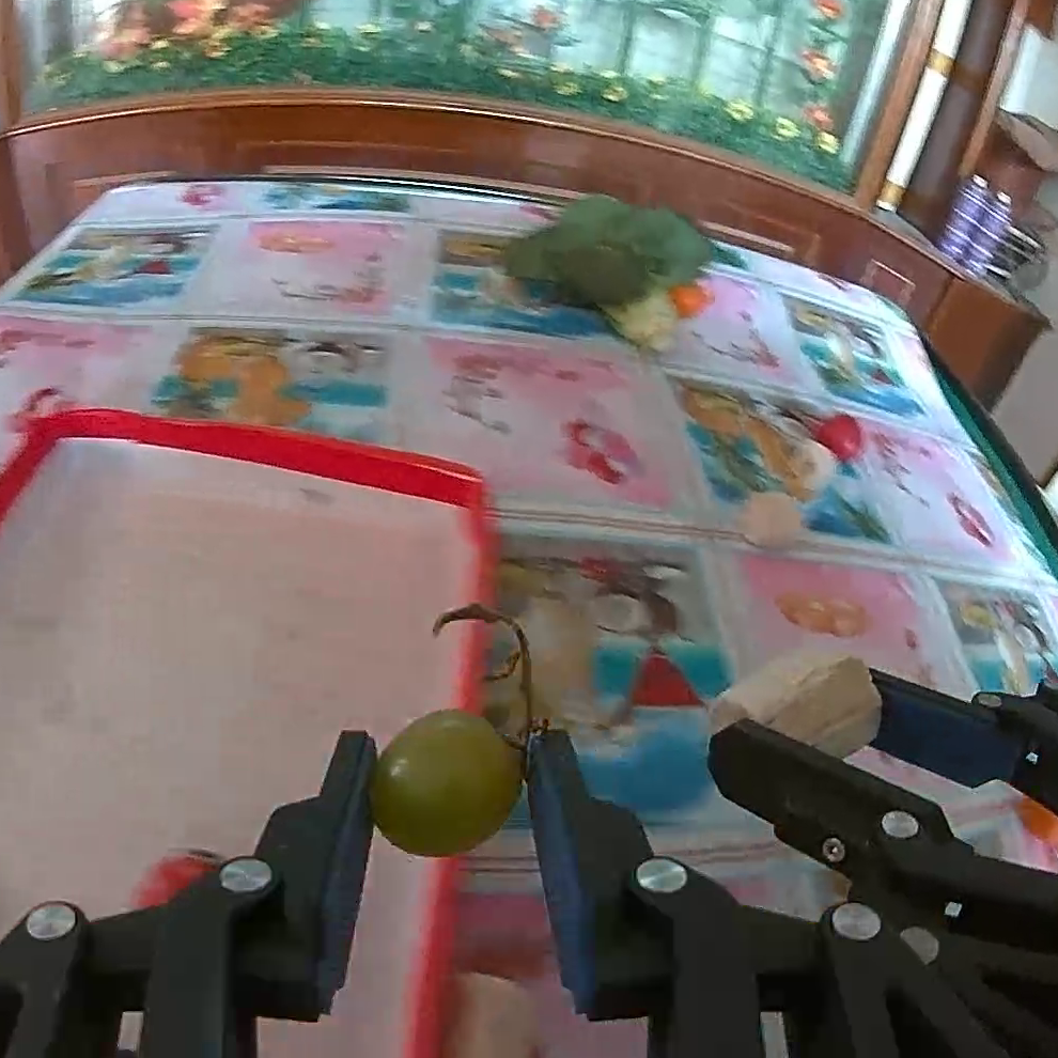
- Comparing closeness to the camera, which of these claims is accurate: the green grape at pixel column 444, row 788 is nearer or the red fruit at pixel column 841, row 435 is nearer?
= the green grape is nearer
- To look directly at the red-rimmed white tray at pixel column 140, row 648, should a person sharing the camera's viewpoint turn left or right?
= left
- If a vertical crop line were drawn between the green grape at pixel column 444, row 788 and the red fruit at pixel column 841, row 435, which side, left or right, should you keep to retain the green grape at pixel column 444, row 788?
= left
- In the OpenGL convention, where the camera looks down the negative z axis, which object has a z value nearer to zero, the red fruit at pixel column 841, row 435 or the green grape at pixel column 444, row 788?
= the green grape
